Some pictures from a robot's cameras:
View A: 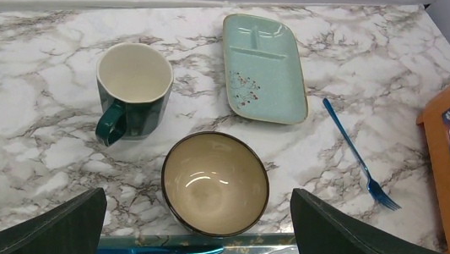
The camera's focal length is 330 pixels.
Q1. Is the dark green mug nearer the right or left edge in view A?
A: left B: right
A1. A

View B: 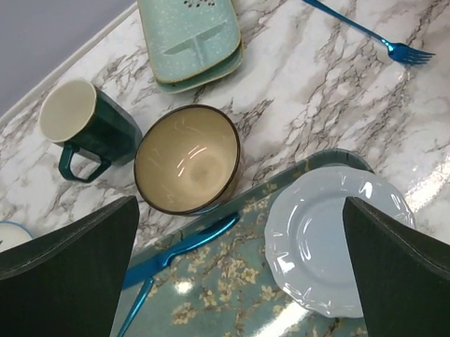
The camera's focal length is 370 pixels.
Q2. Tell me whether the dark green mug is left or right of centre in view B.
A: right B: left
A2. B

